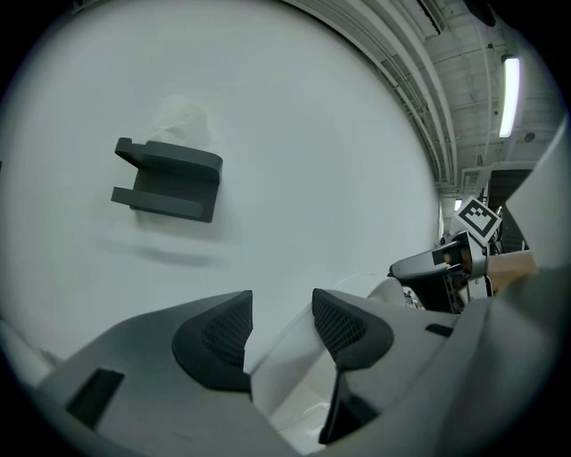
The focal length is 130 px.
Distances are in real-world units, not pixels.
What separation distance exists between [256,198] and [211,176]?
0.108 metres

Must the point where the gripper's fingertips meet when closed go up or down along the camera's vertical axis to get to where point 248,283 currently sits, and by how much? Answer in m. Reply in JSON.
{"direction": "down", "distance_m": 0.076}

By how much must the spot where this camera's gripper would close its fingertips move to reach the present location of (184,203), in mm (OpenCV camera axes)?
(-144, -85, 50)

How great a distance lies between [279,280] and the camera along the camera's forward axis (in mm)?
320

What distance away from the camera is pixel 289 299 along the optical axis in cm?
33.6

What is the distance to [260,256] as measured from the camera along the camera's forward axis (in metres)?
0.296

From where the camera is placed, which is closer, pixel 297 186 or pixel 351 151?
pixel 297 186

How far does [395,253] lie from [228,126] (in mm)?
967

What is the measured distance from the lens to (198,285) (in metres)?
0.237

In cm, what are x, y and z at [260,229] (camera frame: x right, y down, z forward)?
(-5.1, 0.8, 29.2)

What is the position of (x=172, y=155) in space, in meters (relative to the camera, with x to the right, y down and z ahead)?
(-0.145, -0.092, 0.135)

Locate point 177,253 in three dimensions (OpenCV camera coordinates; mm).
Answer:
(-203, 52, 219)

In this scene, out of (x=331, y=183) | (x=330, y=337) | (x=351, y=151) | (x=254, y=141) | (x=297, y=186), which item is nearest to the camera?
(x=330, y=337)

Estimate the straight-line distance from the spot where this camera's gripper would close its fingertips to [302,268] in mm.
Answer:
251

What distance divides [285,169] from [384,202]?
0.526 m

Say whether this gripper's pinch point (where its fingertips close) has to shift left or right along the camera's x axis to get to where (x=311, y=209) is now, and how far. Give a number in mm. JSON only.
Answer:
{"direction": "right", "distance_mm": 68}

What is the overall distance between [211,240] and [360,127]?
2.271 ft

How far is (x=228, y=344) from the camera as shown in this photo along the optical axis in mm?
65

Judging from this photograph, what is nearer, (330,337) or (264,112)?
(330,337)

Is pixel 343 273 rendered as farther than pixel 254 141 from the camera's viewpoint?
Yes

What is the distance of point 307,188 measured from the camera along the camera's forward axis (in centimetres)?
34.2

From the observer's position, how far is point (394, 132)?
0.661 meters

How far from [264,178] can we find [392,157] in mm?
795

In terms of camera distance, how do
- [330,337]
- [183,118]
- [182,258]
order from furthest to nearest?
1. [182,258]
2. [183,118]
3. [330,337]

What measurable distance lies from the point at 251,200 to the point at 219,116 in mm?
206

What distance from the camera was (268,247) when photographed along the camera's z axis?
30.3 centimetres

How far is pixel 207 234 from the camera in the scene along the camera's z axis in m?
0.244
